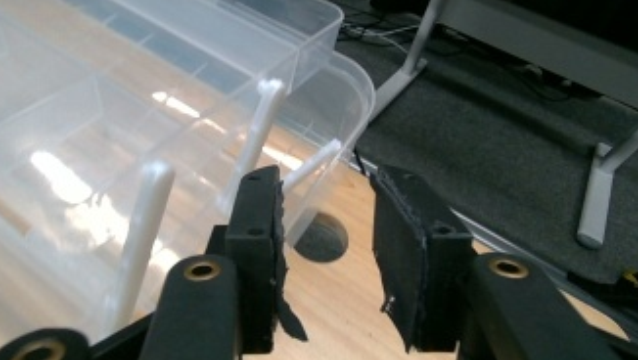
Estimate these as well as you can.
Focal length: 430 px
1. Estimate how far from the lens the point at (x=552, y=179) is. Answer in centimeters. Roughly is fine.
Around 148 centimetres.
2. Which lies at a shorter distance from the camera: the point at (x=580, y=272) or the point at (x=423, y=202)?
The point at (x=423, y=202).
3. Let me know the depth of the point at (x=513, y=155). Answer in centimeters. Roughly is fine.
Around 152 centimetres.
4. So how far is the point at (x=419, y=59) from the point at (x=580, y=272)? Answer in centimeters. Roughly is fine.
Around 88 centimetres.
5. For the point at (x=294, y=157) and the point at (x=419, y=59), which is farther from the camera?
The point at (x=419, y=59).
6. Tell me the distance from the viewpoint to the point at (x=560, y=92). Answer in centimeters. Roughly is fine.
Around 182 centimetres.
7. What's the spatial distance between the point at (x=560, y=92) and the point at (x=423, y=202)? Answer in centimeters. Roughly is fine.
Around 203 centimetres.
